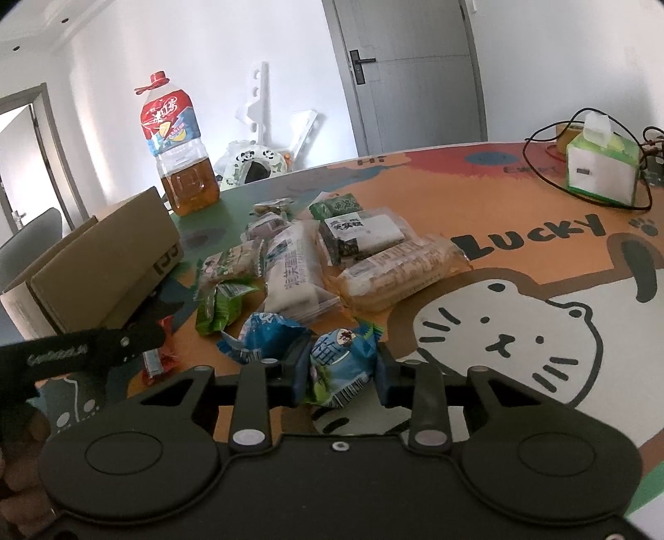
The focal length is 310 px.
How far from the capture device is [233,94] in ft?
5.519

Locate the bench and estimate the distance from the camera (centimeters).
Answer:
(519, 258), 21.8 centimeters

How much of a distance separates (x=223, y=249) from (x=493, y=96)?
5.858 feet

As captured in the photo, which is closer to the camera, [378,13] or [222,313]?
[222,313]

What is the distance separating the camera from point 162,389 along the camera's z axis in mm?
74

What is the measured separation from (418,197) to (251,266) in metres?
0.211

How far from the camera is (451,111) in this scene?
1677 mm

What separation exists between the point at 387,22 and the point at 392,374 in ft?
6.654

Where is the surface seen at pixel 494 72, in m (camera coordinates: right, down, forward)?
(0.855, -1.123, 1.298)

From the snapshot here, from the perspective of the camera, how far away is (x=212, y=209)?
52.5cm

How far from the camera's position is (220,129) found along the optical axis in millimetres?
1820

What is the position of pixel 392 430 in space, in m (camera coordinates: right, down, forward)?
(0.025, 0.073, 0.132)

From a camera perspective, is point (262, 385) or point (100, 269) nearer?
point (262, 385)

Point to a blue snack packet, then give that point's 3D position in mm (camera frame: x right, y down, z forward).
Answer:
[338,366], at (-1, 37, 121)

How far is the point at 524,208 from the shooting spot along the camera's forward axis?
0.282m

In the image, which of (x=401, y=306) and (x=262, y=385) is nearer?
(x=262, y=385)

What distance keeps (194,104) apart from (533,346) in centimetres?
226.0

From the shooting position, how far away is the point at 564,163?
14.86 inches

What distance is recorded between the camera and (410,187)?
0.388 metres
